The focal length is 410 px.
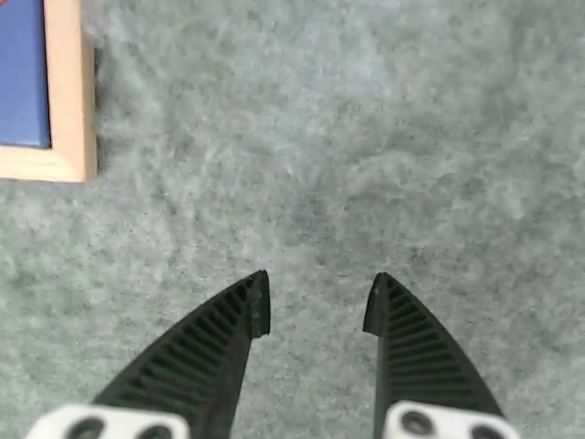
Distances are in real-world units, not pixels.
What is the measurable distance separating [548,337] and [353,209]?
0.095m

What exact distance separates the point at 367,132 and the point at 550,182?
68 mm

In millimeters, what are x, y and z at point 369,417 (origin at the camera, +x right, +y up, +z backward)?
(27, -79, -165)

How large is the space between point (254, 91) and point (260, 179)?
2.9cm

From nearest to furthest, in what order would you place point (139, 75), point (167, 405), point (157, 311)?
point (167, 405)
point (139, 75)
point (157, 311)

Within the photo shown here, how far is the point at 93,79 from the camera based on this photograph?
0.128 m

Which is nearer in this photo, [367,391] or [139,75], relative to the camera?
[139,75]

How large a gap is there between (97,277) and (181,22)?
0.296ft

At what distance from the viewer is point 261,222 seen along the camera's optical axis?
14.5 centimetres

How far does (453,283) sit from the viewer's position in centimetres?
15.5

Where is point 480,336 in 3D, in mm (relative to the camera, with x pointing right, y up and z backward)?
(69, -45, -160)

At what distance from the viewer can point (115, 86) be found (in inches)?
5.13

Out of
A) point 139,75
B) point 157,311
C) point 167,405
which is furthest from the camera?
point 157,311

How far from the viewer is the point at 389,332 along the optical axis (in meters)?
0.104

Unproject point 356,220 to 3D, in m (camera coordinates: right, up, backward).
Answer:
(0.020, 0.000, -0.146)

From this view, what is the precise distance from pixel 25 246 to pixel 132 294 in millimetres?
39

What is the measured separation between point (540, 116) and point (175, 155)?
0.124 m

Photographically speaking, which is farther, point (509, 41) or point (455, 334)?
point (455, 334)

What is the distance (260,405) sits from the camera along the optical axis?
0.530 ft

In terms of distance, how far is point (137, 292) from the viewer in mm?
148

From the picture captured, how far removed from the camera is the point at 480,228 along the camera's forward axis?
0.491 feet

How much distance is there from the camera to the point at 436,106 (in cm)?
13.8

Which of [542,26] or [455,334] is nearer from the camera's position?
[542,26]
